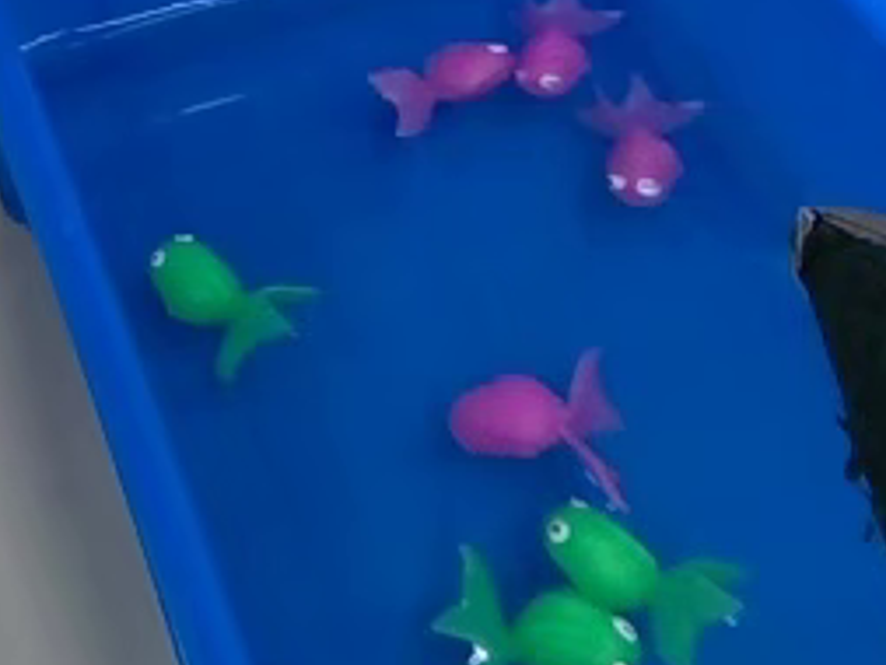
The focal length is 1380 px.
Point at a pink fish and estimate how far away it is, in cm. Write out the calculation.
Position in the image: (642, 166)
Edges: (583, 122), (681, 160)
Span in the image = √((681 - 583)² + (160 - 122)²) = 105 px
Actual span ≈ 2.6 cm
Depth = focal length × actual span / span in the image = 1380 × 2.6 / 105 = 34.2 cm
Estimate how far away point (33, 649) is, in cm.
27.3
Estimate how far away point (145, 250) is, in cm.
32.3
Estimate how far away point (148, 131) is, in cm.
34.6
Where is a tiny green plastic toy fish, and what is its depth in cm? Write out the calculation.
Position in the image: (197, 288)
Edges: (190, 236), (272, 340)
Span in the image = √((272 - 190)² + (340 - 236)²) = 132 px
Actual span ≈ 3.0 cm
Depth = focal length × actual span / span in the image = 1380 × 3.0 / 132 = 31.4 cm
